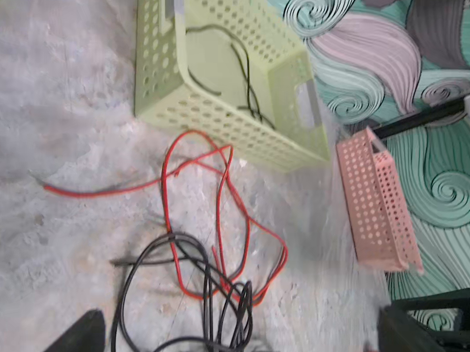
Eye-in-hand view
* **the pale green rectangular basket seen at (203, 12) from gripper fingertips (meters):** 0.401
